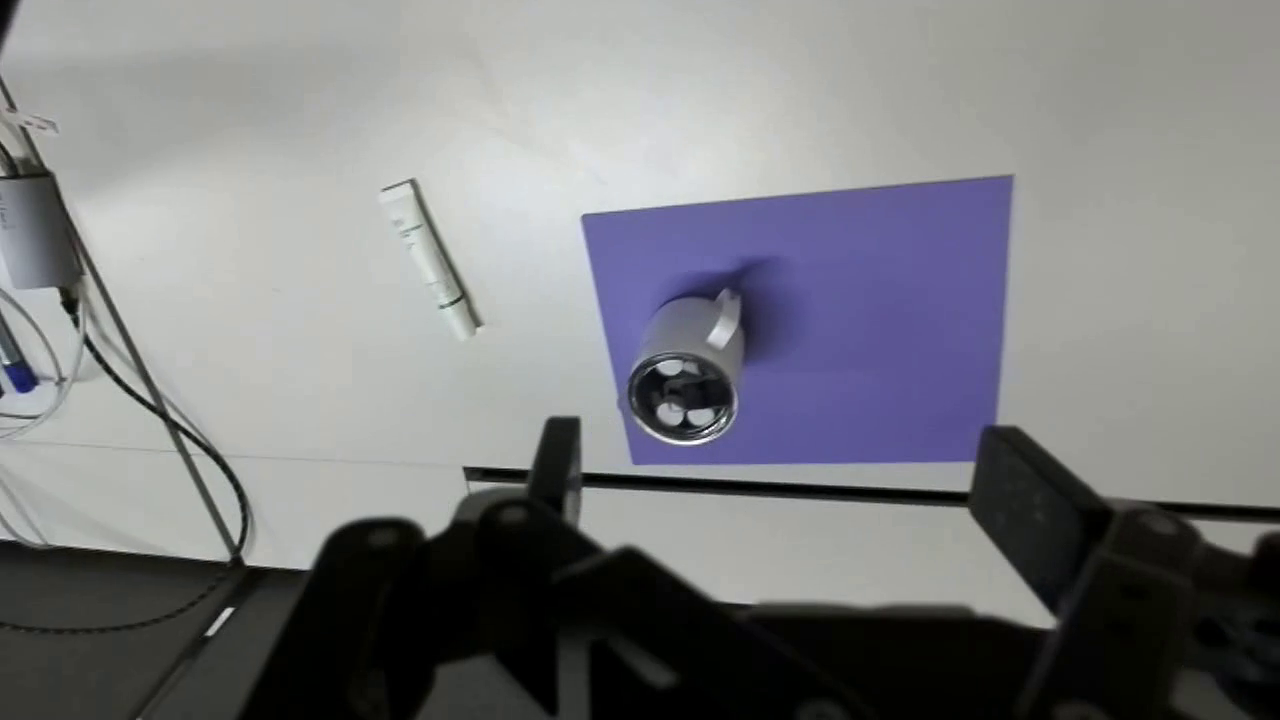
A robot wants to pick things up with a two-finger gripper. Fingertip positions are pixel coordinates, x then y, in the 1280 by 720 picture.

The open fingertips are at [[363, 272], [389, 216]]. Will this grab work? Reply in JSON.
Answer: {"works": false, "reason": "misses"}

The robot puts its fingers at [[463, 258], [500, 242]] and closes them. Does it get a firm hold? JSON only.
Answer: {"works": false, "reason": "misses"}

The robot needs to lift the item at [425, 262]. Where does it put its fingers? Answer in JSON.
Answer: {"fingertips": [[404, 254], [452, 245]]}

